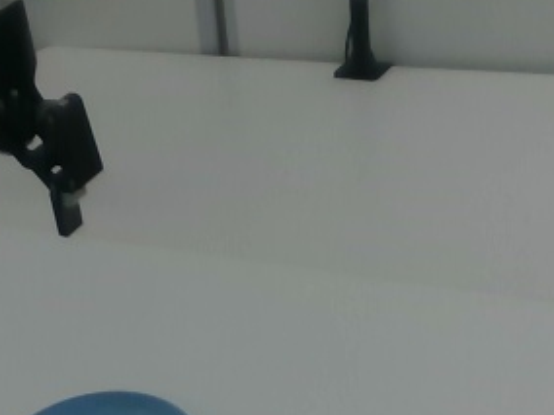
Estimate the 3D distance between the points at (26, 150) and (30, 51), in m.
0.07
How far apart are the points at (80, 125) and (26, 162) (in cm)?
4.7
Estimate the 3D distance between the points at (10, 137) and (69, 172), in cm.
4.6
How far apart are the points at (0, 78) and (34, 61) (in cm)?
3.4
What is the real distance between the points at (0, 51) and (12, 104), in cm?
4.0
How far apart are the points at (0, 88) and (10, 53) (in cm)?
2.3
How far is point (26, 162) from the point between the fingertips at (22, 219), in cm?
7.3
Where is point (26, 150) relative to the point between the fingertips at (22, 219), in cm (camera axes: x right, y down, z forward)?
1.2, -4.1, -6.8
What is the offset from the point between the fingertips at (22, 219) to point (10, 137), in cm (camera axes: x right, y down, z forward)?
0.2, -4.9, -7.1
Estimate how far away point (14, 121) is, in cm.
79.3
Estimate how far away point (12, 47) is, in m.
0.76
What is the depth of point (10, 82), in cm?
77.1
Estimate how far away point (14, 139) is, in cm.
79.6
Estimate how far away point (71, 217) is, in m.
0.83
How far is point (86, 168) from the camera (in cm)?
80.1
